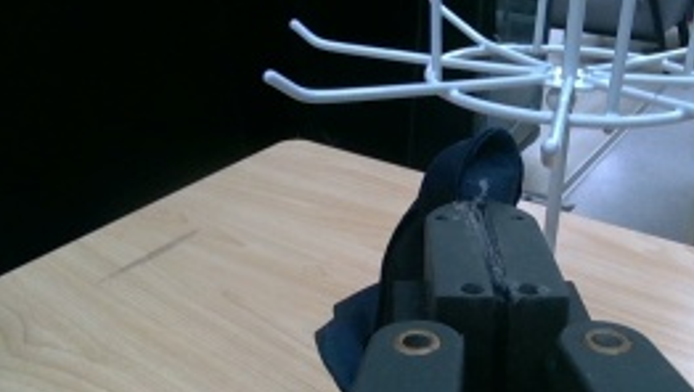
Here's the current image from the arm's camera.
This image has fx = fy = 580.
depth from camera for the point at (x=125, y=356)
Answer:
38.5 centimeters
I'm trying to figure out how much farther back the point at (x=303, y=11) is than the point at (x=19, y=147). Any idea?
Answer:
36.9 centimeters
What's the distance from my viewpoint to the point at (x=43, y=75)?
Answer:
103.8 centimeters
